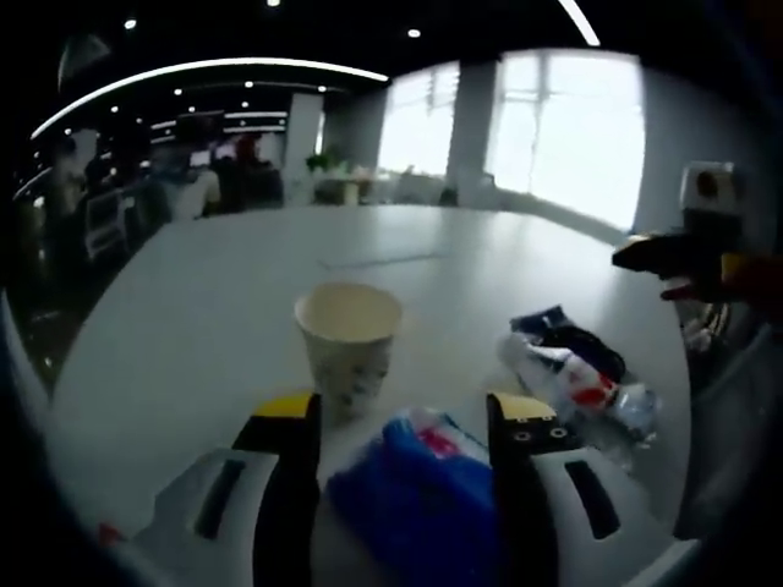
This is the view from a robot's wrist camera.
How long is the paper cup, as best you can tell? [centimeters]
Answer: 9.0
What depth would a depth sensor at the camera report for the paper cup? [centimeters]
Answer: 19.5
